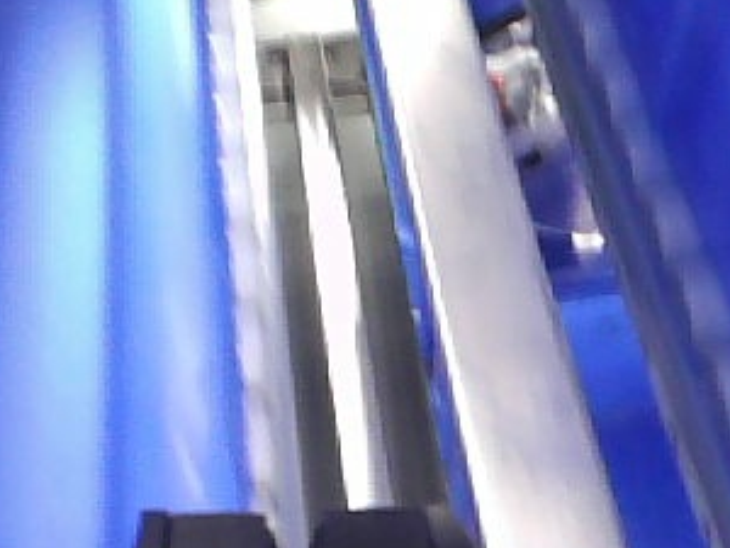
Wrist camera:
### I need to know which of the surface at (x=139, y=161) and the surface at (x=25, y=6) is farther from the camera. Use a full sentence.
Checking the surface at (x=139, y=161) against the surface at (x=25, y=6), the farther from the camera turns out to be the surface at (x=25, y=6).

### Need the closer of the surface at (x=723, y=276) and the surface at (x=59, y=522) to the camera. Use a full sentence.
Of the surface at (x=723, y=276) and the surface at (x=59, y=522), the lower depth value goes to the surface at (x=59, y=522).

### Tell me the distance between the camera and the surface at (x=624, y=120). Answer in millimetres. Use a full sentence.
The range from the camera to the surface at (x=624, y=120) is 447 mm.

### Tell me the distance from the viewpoint to the surface at (x=461, y=332). Answer in millimetres. Use a full sentence.
The distance from the camera to the surface at (x=461, y=332) is 362 mm.

### The surface at (x=463, y=393): less than 500 mm from camera? Yes or no?
Yes

